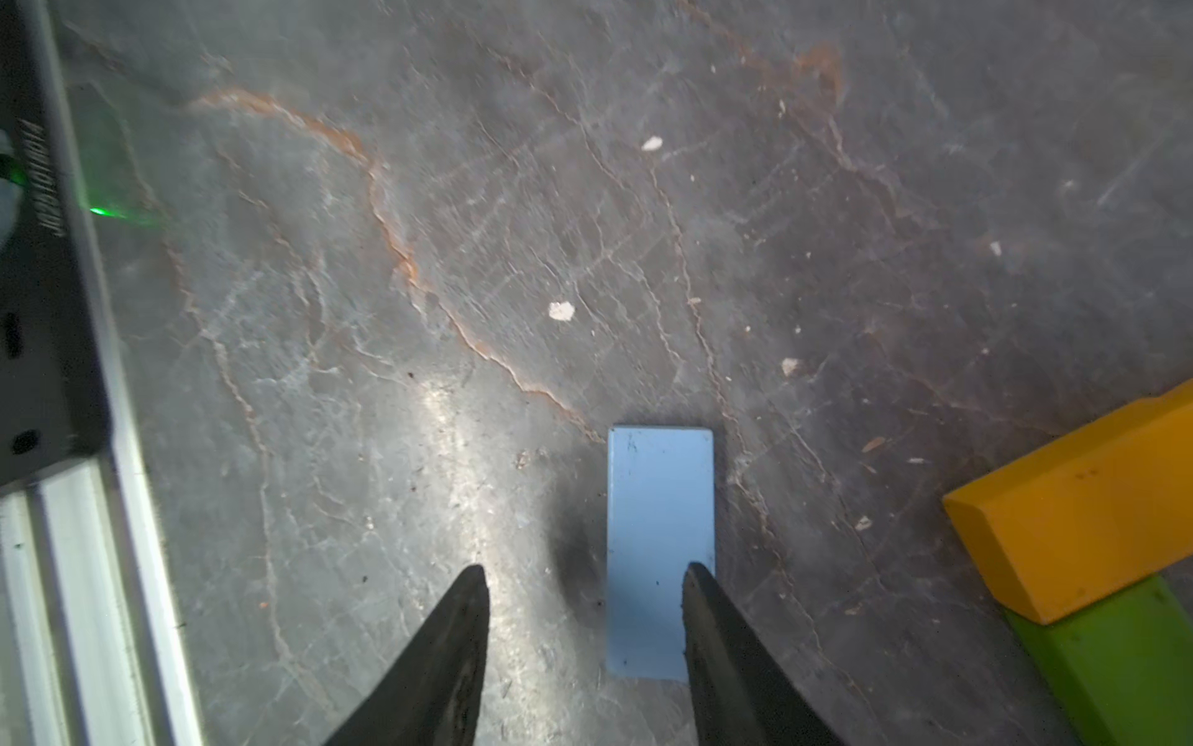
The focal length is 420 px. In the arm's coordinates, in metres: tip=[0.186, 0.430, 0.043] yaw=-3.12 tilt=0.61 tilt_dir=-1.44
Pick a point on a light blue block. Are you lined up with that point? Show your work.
Light blue block: at (657, 516)
Where the gripper would land if lowered vertically: (597, 556)
Gap right in the image: about 0.017 m
Gap up in the image: about 0.014 m
Image right, in the arm's axes = (cos(yaw), sin(yaw)) = (cos(-3.12), sin(-3.12)) = (-1.000, -0.022)
Image up, in the arm's axes = (-sin(yaw), cos(yaw)) = (0.022, -1.000)
Move = gap right * image right + gap up * image up = 0.017 * (-1.000, -0.022) + 0.014 * (0.022, -1.000) = (-0.017, -0.014) m
Target = tip + move = (0.186, 0.430) + (-0.017, -0.014) = (0.169, 0.416) m
Distance to move = sqrt((-0.017)^2 + (-0.014)^2) = 0.022 m
Lined up (within 0.02 m)? 0.022 >= 0.02, so no
